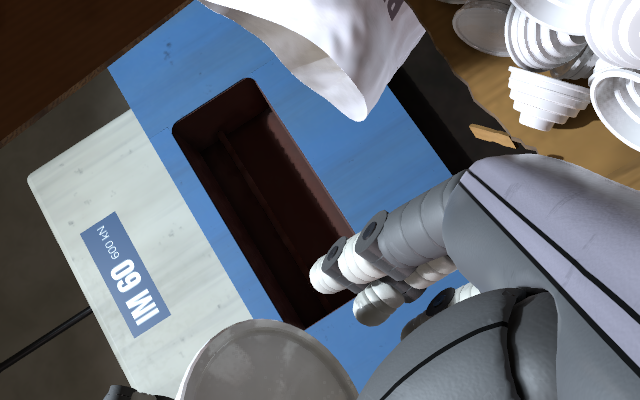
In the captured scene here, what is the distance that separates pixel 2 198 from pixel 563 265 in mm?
3450

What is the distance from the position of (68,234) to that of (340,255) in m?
1.877

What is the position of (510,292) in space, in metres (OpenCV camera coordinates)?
(0.028, 0.013, 0.080)

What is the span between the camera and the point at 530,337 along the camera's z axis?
7.2 centimetres

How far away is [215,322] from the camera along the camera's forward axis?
5.696 feet

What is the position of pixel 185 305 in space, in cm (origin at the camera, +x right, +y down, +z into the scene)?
(-42.7, 33.5, 175.8)

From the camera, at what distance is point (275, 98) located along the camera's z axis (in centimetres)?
169.4

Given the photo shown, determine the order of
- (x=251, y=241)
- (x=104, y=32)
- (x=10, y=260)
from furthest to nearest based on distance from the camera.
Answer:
(x=10, y=260) → (x=251, y=241) → (x=104, y=32)

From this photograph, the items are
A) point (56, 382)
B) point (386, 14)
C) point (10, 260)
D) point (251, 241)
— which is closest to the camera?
point (386, 14)

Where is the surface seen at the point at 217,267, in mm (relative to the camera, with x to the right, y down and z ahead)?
(-327, 216, 1769)

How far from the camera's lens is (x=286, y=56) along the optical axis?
110.9 cm

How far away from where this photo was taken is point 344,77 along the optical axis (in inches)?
43.08

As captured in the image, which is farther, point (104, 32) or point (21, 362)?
point (21, 362)

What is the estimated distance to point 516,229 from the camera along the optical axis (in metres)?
0.090

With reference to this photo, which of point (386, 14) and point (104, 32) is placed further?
point (386, 14)

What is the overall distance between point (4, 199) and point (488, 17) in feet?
10.402

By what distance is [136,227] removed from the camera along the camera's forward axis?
182.8 centimetres

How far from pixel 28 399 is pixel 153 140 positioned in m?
1.827

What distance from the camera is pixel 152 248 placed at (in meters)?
1.807

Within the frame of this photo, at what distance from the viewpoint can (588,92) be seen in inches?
17.30

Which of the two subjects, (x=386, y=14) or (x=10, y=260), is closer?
(x=386, y=14)

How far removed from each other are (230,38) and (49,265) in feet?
6.001

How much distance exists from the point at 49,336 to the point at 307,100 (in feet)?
5.452
